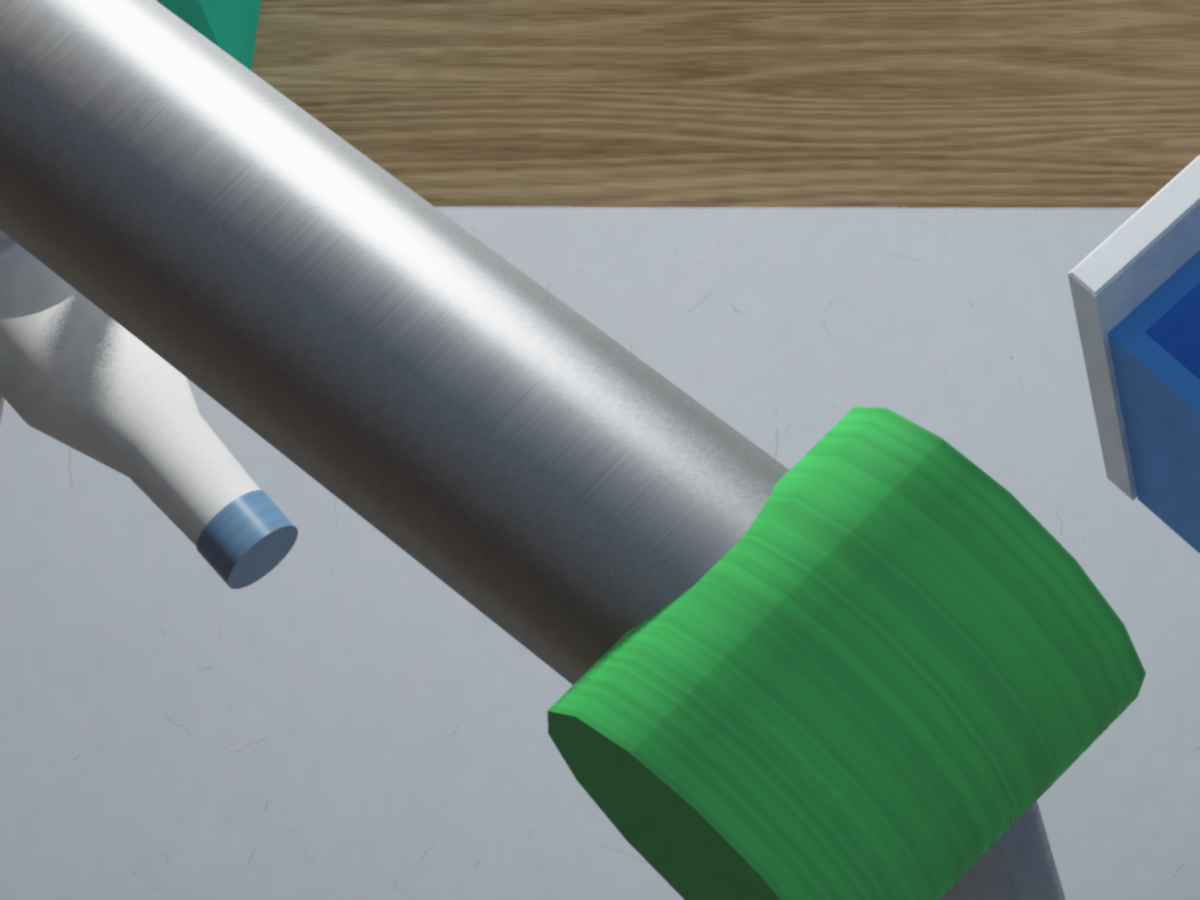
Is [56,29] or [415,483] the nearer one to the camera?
[415,483]

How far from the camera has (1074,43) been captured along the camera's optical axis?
9.698 ft

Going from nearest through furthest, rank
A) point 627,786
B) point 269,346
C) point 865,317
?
1. point 627,786
2. point 269,346
3. point 865,317

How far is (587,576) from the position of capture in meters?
1.419

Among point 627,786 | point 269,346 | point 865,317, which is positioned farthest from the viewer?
point 865,317

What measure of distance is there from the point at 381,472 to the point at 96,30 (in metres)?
0.174

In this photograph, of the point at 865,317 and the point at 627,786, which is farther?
the point at 865,317

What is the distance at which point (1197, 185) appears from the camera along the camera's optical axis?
1.673m

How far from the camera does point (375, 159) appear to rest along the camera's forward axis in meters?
2.997

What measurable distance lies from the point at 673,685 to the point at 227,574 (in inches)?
18.91

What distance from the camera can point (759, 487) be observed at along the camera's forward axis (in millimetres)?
1419

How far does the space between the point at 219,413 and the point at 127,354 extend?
1.334 ft

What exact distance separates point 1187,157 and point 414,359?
1.501 m

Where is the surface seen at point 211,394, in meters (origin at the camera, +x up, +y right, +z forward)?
(0.015, -0.107, 1.522)

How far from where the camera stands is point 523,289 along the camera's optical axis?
4.863ft

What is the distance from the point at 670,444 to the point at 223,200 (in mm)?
158

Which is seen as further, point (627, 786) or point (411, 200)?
point (411, 200)

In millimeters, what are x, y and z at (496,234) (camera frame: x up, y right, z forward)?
(89, -43, 2267)

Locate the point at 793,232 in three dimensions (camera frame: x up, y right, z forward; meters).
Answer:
(0.089, 0.079, 2.244)

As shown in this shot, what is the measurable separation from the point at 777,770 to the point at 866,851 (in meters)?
0.031

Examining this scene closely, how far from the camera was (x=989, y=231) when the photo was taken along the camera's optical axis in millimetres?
2229

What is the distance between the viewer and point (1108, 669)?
1.395m

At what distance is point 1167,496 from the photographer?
175.9cm
